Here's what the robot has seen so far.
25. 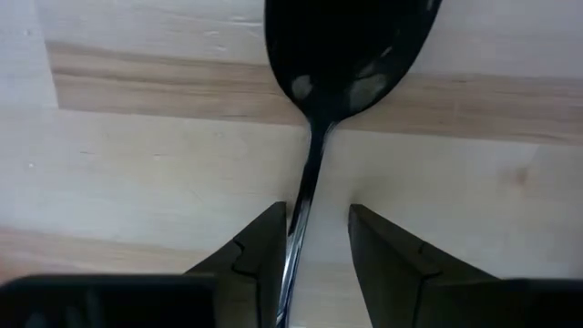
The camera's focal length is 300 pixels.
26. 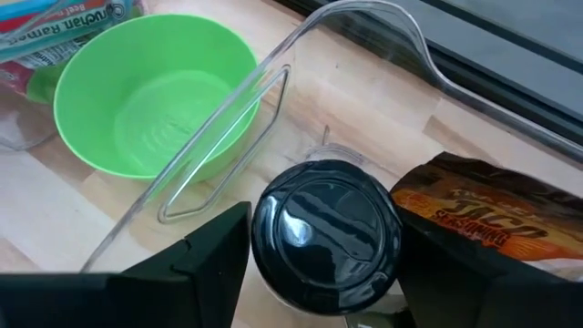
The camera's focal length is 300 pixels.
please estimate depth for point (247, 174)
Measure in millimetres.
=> about 206 mm
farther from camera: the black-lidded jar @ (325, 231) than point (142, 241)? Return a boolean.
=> false
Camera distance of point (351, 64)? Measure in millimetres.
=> about 251 mm
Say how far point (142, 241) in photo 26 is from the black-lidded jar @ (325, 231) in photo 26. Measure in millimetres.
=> about 148 mm
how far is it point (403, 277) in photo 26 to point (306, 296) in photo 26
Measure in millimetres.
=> about 32 mm
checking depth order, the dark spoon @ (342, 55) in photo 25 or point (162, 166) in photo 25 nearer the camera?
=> the dark spoon @ (342, 55) in photo 25
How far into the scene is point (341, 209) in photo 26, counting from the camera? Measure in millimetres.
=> about 85 mm
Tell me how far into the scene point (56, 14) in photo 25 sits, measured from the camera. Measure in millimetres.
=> about 94 mm
